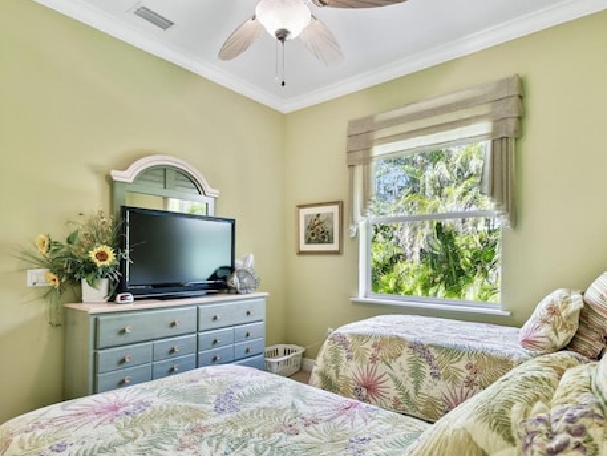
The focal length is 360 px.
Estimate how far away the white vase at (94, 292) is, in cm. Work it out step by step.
Opposite edges: (81, 291), (108, 291)
True span ≈ 18.9 cm
Span in the image = 108 − 81 = 27 px
Depth = focal length × true span / span in the image = 360 × 18.9 / 27 = 252.0 cm
